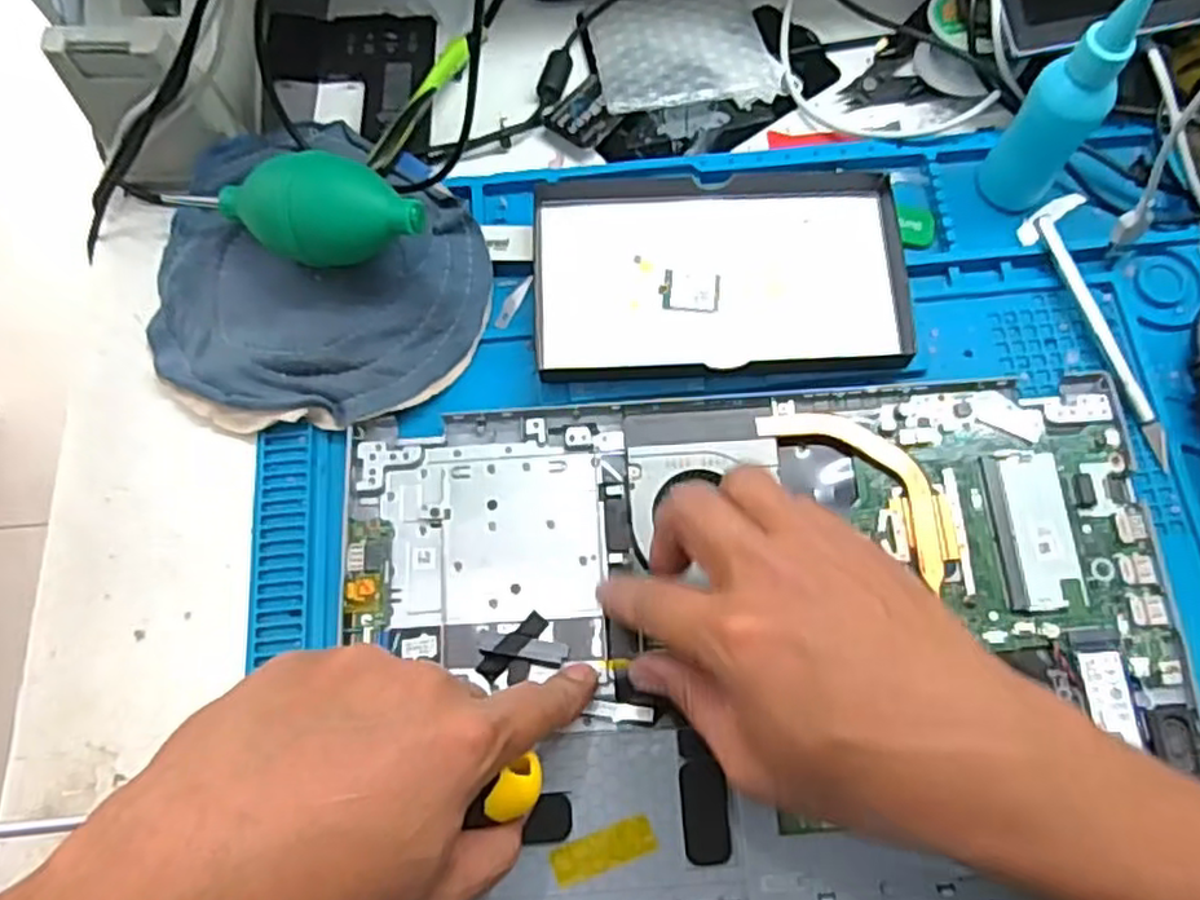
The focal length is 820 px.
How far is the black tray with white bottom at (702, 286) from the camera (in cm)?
40.7
